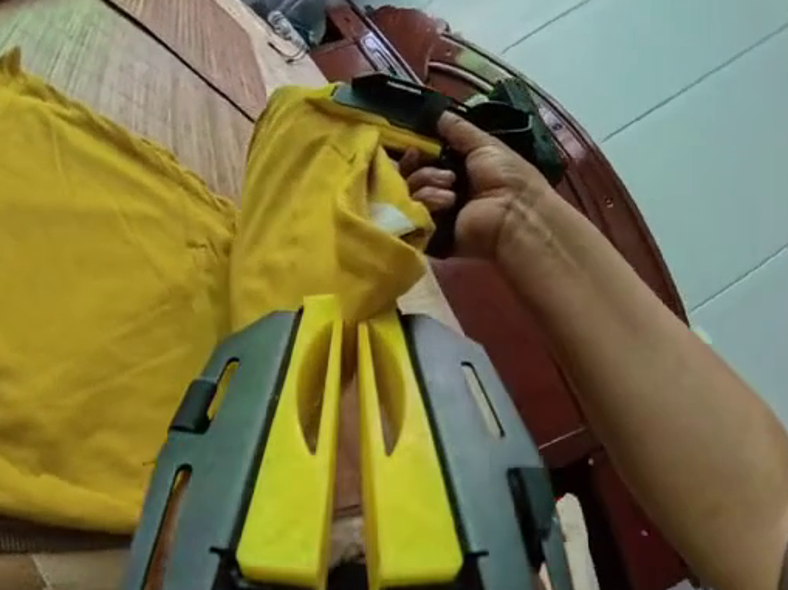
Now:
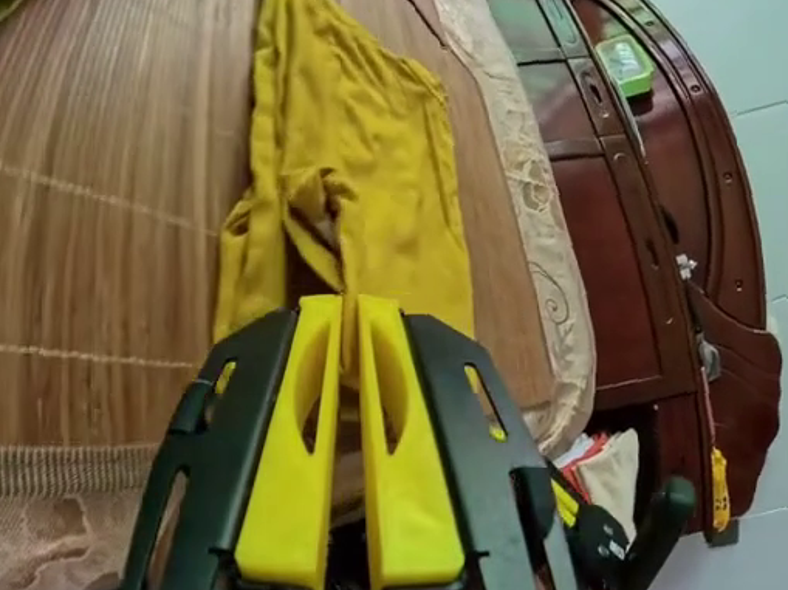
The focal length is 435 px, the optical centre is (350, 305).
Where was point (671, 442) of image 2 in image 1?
[617, 496]
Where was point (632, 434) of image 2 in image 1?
[571, 499]
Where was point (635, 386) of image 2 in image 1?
[562, 444]
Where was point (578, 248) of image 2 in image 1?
[460, 316]
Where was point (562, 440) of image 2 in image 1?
hidden
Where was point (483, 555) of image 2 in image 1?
on the gripper
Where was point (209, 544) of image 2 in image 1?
on the gripper
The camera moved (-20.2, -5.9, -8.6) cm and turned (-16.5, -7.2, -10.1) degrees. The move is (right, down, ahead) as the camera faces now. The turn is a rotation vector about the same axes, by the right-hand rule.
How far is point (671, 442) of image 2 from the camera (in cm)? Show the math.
Same point in image 1: (617, 496)
Lens distortion: too large to triangulate
Depth ≈ 92.9 cm
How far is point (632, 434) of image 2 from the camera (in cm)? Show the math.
Same point in image 1: (571, 499)
Lens distortion: too large to triangulate
Depth ≈ 96.9 cm
